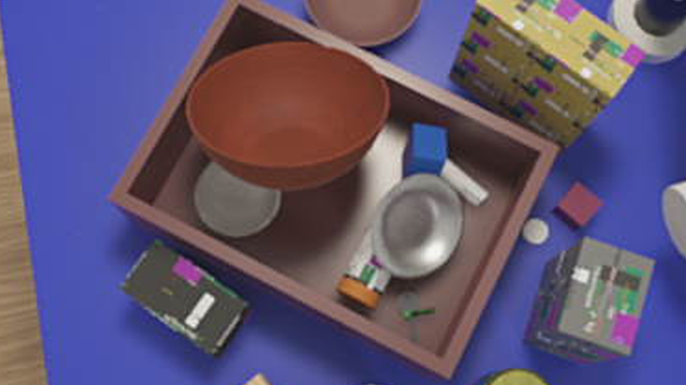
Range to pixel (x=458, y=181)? 1089 millimetres
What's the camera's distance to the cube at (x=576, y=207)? 1073 millimetres
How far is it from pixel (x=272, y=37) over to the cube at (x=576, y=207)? 382 millimetres
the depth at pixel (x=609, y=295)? 916 millimetres
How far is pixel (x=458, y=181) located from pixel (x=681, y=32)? 314 millimetres
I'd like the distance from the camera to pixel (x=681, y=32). 1121 millimetres
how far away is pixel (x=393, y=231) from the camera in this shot 1040 millimetres
